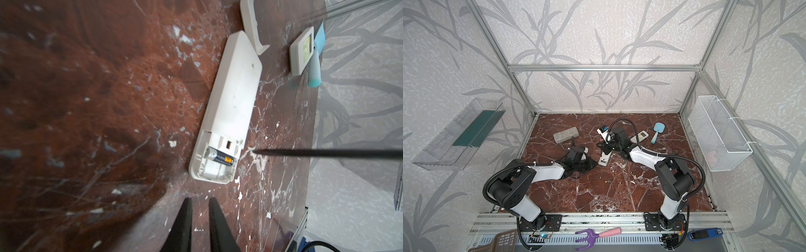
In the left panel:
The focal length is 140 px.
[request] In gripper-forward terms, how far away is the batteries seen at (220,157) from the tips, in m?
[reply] About 0.034 m.
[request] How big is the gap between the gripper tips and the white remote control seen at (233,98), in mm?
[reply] My estimate: 82 mm.
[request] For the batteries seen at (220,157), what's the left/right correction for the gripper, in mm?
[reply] Best guess: 18 mm to the right.
